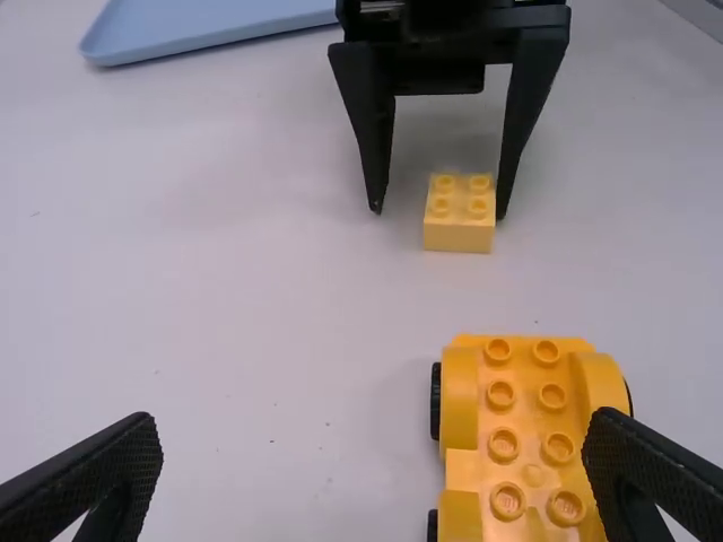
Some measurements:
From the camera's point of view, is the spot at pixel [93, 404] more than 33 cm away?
No.
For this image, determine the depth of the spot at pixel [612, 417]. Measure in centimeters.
8.6 cm.
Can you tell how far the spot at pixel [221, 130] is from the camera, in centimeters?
30.8 cm.
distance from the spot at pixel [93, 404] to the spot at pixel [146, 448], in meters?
0.123 m.
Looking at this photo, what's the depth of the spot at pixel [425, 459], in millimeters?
158 mm.
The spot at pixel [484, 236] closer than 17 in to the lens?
Yes.
